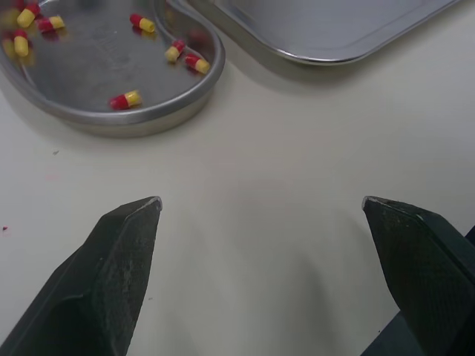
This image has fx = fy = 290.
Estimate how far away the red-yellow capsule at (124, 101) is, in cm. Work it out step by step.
Actual size: about 1.7 cm
Endpoints: (111, 106), (140, 96)
Apparent size = sqrt((140 - 111)^2 + (106 - 96)^2) = 31 px
Distance = focal length * actual size / apparent size = 290 * 1.7 / 31 = 15.9 cm
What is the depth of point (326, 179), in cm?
15.8
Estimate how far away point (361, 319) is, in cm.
12.6
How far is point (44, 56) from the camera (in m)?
0.184
